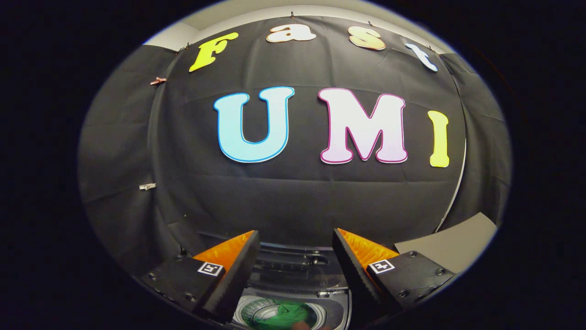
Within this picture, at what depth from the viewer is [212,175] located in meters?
0.555

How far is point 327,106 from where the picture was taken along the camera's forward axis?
1.550 feet

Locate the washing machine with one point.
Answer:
(293, 293)

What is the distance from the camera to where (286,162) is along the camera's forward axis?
0.522 meters

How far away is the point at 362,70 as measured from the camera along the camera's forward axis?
0.422 m

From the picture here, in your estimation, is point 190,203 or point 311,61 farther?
point 190,203

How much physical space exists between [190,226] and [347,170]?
0.880m

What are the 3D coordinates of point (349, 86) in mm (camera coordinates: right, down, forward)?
(191, -361, 448)

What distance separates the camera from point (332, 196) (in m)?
0.530

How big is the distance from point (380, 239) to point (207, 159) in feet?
2.843

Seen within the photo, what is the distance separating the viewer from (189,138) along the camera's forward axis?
0.535m

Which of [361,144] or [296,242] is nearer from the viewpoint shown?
[361,144]

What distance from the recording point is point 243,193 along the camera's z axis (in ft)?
1.825

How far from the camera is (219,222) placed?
602mm

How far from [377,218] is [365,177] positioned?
21.8 centimetres

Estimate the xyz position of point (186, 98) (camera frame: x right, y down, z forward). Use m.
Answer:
(-0.557, -0.419, 0.504)

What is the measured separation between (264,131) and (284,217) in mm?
377

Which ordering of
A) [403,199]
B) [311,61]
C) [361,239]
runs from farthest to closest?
[403,199] > [311,61] > [361,239]
